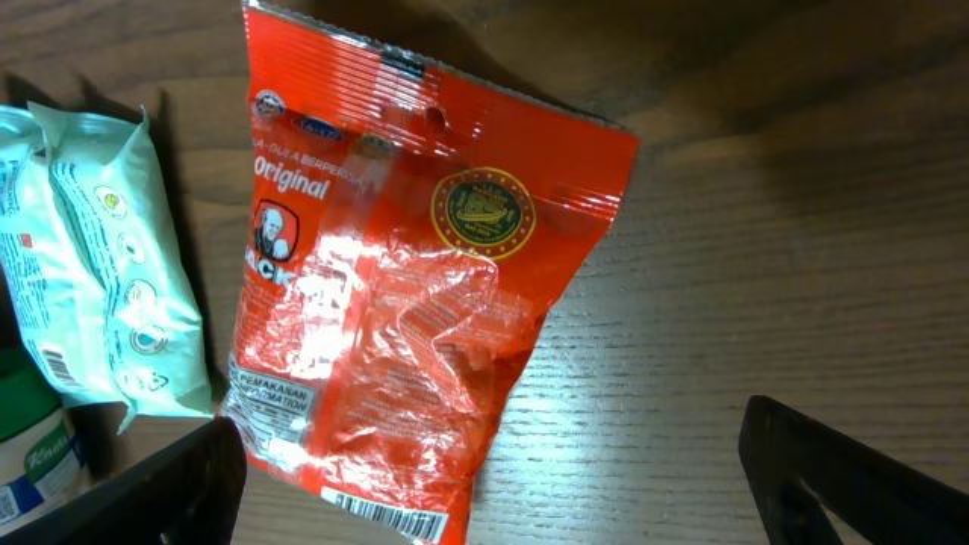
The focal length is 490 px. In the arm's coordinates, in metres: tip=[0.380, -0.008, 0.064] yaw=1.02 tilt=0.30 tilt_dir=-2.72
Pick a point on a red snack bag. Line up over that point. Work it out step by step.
Red snack bag: pixel (442, 186)
Going straight down, the gripper lands at: (526, 338)
Error right in the picture ≈ -0.024 m
Error up in the picture ≈ 0.045 m
Picture right, in the arm's axes = (cos(yaw), sin(yaw)) = (cos(1.02), sin(1.02)) = (0.523, 0.852)
Picture up, in the arm's axes = (-sin(yaw), cos(yaw)) = (-0.852, 0.523)
Move = error right · picture right + error up · picture up = -0.024 · (0.523, 0.852) + 0.045 · (-0.852, 0.523) = (-0.051, 0.003) m
New position = tip + move = (0.380, -0.008) + (-0.051, 0.003) = (0.329, -0.005) m
Distance to move = √((-0.051)² + 0.003²) = 0.051 m
Already lined up (within 0.02 m)? 0.051 ≥ 0.02, so no
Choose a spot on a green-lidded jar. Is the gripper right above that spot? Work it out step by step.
Green-lidded jar: pixel (46, 477)
Going straight down, the gripper lands at: (526, 338)
Error right in the picture ≈ -0.209 m
Error up in the picture ≈ -0.086 m
Picture right, in the arm's axes = (cos(yaw), sin(yaw)) = (cos(1.02), sin(1.02)) = (0.523, 0.852)
Picture up, in the arm's axes = (-sin(yaw), cos(yaw)) = (-0.852, 0.523)
Move = error right · picture right + error up · picture up = -0.209 · (0.523, 0.852) + (-0.086) · (-0.852, 0.523) = (-0.036, -0.223) m
New position = tip + move = (0.380, -0.008) + (-0.036, -0.223) = (0.344, -0.231) m
Distance to move = √((-0.036)² + (-0.223)²) = 0.226 m
Lined up (within 0.02 m)? 0.226 ≥ 0.02, so no
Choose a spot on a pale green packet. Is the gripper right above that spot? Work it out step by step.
Pale green packet: pixel (109, 320)
Going straight down, the gripper lands at: (526, 338)
Error right in the picture ≈ -0.163 m
Error up in the picture ≈ -0.011 m, ignoring height (the point only appears above the landing spot because of the viewpoint)
Picture right, in the arm's axes = (cos(yaw), sin(yaw)) = (cos(1.02), sin(1.02)) = (0.523, 0.852)
Picture up, in the arm's axes = (-sin(yaw), cos(yaw)) = (-0.852, 0.523)
Move = error right · picture right + error up · picture up = -0.163 · (0.523, 0.852) + (-0.011) · (-0.852, 0.523) = (-0.076, -0.145) m
New position = tip + move = (0.380, -0.008) + (-0.076, -0.145) = (0.304, -0.153) m
Distance to move = √((-0.076)² + (-0.145)²) = 0.164 m
Lined up (within 0.02 m)? 0.164 ≥ 0.02, so no
